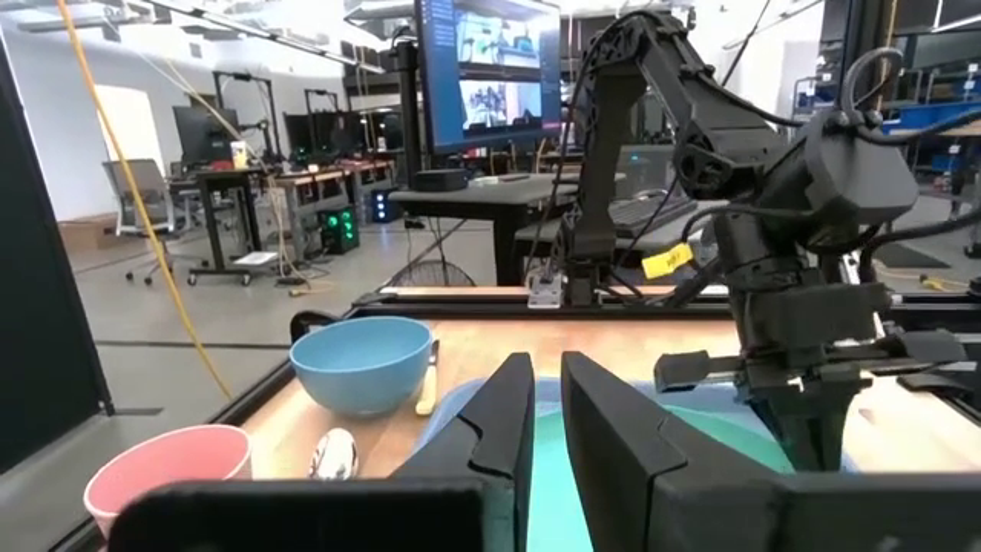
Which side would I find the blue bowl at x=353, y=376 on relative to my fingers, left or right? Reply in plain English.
Easy: left.
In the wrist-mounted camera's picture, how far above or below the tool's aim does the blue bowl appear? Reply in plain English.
You need 194 mm down.
